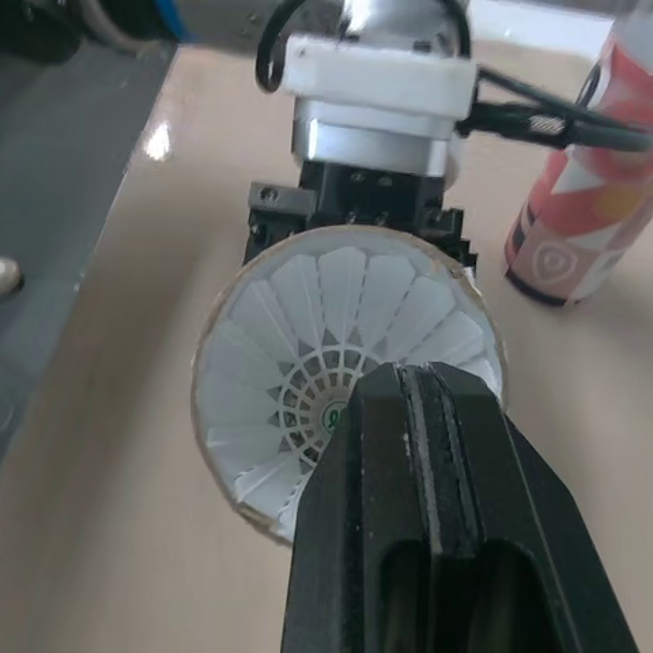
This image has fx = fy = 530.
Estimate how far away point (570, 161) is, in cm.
25.2
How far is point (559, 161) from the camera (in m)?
0.258
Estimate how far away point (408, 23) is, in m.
0.186
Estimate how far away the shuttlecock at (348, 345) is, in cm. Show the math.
True size ≈ 7.5 cm
Opposite edges: (201, 453), (454, 269)
Size in the image = √((454 − 201)² + (453 − 269)²) = 313 px
Distance from the camera = focal length × true size ÷ size in the image = 530 × 7.5 ÷ 313 = 12.7 cm
